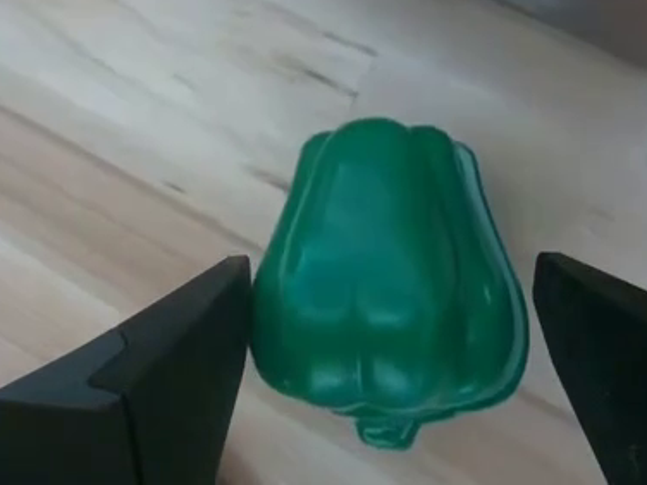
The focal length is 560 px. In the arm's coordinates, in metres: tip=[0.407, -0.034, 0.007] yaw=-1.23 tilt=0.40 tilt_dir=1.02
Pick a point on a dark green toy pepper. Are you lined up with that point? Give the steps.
Dark green toy pepper: at (391, 337)
Where the gripper would land: (394, 274)
Error right in the picture ≈ 0.004 m
Error up in the picture ≈ -0.004 m
Picture right, in the arm's axes = (cos(yaw), sin(yaw)) = (cos(-1.23), sin(-1.23)) = (0.334, -0.942)
Picture up, in the arm's axes = (-sin(yaw), cos(yaw)) = (0.942, 0.334)
Move = error right * picture right + error up * picture up = 0.004 * (0.334, -0.942) + (-0.004) * (0.942, 0.334) = (-0.002, -0.005) m
Target = tip + move = (0.407, -0.034) + (-0.002, -0.005) = (0.405, -0.039) m
Distance to move = sqrt((-0.002)^2 + (-0.005)^2) = 0.005 m
Lined up (within 0.02 m)? 0.005 < 0.02, so yes
